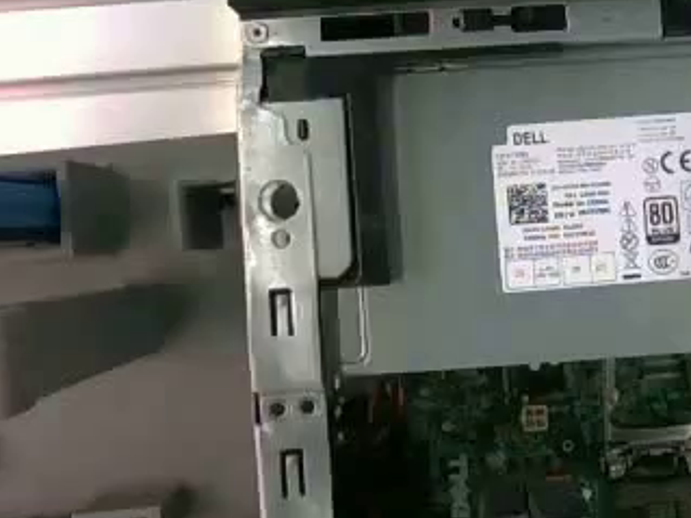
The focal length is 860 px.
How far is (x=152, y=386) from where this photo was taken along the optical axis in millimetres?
387

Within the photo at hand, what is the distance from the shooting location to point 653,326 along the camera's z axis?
0.212 m

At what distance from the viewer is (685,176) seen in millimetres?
210

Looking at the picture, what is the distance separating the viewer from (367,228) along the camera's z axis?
21.0 cm

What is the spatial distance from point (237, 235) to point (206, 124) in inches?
2.23

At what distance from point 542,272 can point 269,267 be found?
0.068m

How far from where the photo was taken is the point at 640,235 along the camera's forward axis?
212mm

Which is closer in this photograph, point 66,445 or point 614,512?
point 614,512

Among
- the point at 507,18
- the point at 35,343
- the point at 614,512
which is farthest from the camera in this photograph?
the point at 614,512

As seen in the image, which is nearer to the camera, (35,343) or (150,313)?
(35,343)

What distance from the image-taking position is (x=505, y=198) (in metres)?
0.216

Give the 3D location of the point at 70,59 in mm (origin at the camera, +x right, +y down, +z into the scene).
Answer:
(-120, -89, 394)

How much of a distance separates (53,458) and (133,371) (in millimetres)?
49

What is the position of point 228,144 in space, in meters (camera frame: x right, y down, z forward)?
(-0.050, -0.050, 0.380)

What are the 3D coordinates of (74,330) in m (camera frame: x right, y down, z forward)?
(-0.087, 0.023, 0.297)

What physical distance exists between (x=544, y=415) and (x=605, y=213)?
0.155 meters

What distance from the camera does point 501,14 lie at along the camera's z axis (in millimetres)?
205

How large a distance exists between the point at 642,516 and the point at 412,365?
0.186m

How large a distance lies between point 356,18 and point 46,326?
13.7 cm

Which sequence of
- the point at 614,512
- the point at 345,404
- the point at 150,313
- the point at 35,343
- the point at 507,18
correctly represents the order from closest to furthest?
the point at 507,18
the point at 345,404
the point at 35,343
the point at 614,512
the point at 150,313

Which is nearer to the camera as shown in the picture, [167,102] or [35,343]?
[35,343]

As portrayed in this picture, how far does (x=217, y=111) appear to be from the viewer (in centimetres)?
38.6

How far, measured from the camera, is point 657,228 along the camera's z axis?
0.211 m
